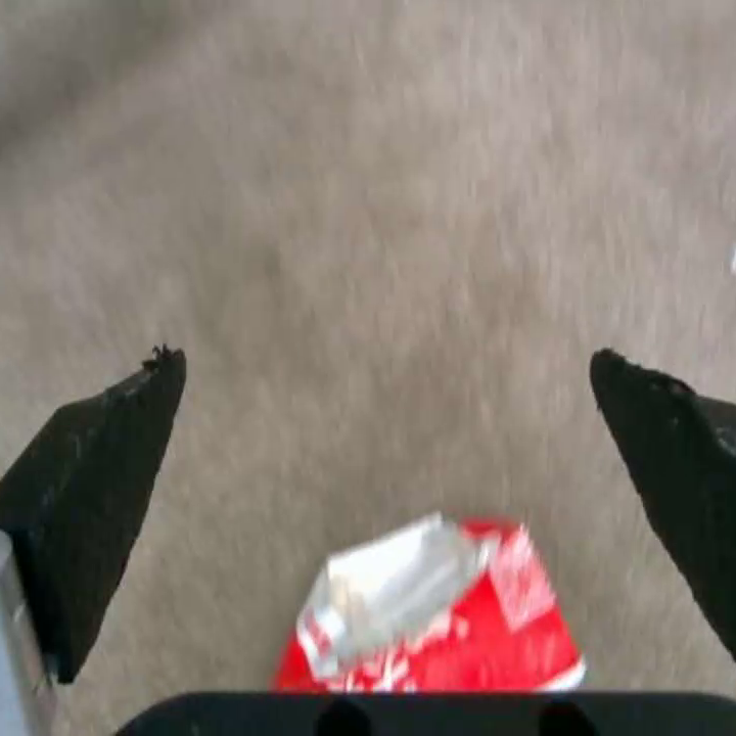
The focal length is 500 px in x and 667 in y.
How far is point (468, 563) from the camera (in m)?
0.27
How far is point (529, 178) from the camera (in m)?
0.37
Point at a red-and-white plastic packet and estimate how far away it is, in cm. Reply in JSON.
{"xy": [439, 606], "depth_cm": 26.0}
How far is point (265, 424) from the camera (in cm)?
30.6
